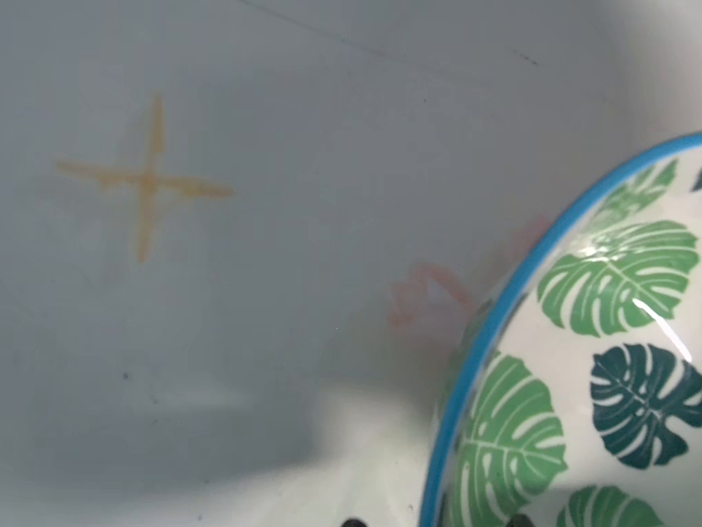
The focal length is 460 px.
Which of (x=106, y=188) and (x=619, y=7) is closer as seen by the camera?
(x=106, y=188)

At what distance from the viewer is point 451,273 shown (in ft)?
0.39

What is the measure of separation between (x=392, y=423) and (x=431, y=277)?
0.04m

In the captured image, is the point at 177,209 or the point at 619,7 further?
the point at 619,7

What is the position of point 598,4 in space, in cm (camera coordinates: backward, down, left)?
(-12.6, -7.4, -7.5)

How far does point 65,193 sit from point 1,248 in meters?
0.01

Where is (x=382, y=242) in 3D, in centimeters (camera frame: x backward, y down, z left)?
(-11.4, -0.5, -0.9)

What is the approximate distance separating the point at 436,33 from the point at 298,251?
0.06 metres

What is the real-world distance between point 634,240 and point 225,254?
0.328 ft

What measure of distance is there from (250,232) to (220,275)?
0.01m

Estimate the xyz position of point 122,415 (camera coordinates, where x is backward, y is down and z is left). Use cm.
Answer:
(-10.3, 2.8, 4.4)

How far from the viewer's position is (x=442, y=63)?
0.378 ft

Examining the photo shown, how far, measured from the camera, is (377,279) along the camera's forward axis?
11.4cm

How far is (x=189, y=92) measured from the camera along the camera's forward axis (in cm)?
10.3

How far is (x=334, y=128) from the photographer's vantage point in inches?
4.33

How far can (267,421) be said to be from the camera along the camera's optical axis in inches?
4.30

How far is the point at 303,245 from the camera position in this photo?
0.359 feet

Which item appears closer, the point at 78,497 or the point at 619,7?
the point at 78,497

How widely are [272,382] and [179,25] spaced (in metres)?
0.07

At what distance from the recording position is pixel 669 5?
13.4cm

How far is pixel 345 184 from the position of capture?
11.1cm
